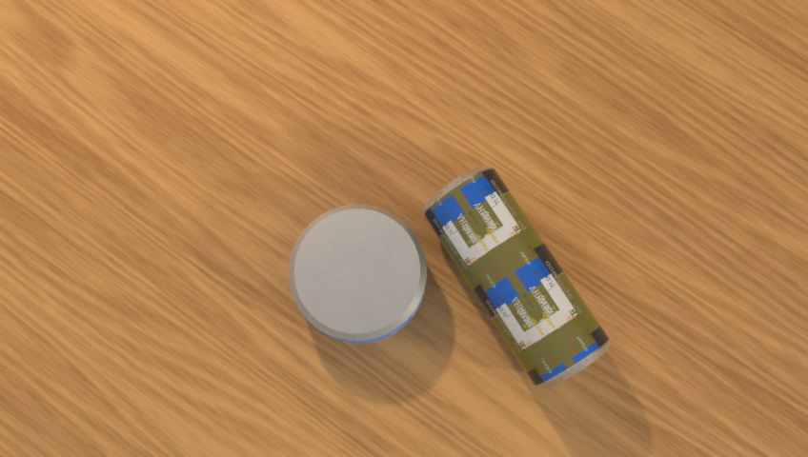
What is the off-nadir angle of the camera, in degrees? ~12°
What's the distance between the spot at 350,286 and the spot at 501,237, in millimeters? ~96 millimeters
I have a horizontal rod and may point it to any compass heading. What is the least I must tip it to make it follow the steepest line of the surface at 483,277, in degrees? ~49°
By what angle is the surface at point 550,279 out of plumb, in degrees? ~63°
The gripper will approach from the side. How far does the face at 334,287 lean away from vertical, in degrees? ~90°
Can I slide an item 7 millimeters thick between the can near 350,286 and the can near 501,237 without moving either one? Yes
